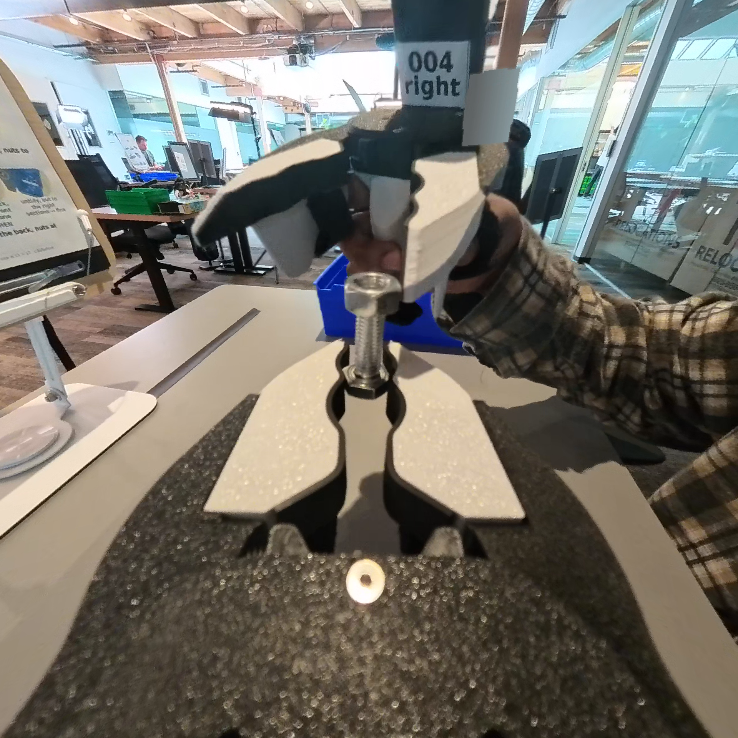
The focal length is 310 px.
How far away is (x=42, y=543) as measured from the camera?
263mm

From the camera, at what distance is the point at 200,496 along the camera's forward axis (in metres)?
0.07

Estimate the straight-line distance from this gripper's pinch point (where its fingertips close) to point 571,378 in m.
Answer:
0.26

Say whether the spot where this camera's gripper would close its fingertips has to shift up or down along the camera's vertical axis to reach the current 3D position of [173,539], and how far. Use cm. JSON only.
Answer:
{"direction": "down", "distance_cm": 4.2}

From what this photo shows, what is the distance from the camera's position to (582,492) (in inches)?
12.14

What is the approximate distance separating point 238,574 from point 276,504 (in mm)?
15

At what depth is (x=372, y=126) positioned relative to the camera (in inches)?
6.39

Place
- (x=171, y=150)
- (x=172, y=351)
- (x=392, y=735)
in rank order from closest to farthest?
(x=392, y=735), (x=172, y=351), (x=171, y=150)

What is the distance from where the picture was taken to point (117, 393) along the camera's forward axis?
0.42 m

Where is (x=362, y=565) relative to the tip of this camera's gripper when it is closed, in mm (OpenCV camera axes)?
(0, 43, -92)

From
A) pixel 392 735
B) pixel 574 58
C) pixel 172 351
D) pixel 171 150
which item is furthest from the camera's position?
pixel 574 58

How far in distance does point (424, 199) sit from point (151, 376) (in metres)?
0.50

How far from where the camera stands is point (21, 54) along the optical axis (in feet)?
15.59

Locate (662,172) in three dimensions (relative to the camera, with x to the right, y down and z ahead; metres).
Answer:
(2.539, -1.704, 2.679)

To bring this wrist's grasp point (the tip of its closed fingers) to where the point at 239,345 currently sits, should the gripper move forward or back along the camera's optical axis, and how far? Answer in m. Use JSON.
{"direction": "forward", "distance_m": 0.401}

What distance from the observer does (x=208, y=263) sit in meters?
3.49

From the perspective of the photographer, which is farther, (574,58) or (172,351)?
(574,58)

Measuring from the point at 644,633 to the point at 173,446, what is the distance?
40.7 cm

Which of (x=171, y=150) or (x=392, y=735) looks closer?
(x=392, y=735)

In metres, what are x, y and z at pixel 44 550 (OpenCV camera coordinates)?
(-0.270, 0.151, 0.258)

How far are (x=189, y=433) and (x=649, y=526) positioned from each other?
0.48 m

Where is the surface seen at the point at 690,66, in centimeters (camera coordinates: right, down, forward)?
(253.9, -239.0, 244.8)

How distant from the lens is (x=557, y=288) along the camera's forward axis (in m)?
0.25

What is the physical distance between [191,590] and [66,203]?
0.46 meters

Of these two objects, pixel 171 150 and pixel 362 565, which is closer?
pixel 362 565

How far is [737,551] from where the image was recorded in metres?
0.25

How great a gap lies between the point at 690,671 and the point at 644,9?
541.3cm
